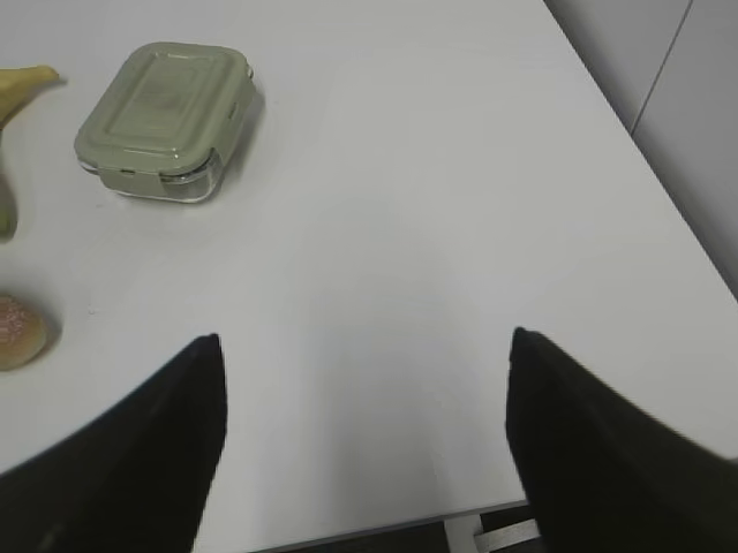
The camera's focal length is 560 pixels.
How far must I push the gripper forward so the fingertips line up with the bread @ [24, 333]? Round it. Write numbers in words. eight inches
How much do the fingers need to go left or right to get in line with the lid @ [157, 121]? Round it. Write numbers in words. left six inches
What side-to-side motion aligns the claw with the bread @ [24, 333]? Round it. Write numbers in words. left eight inches
How deep is the lid @ [157, 121] relative to the fingertips, in the gripper's pointing direction? Round it. Write numbers in words. twelve inches
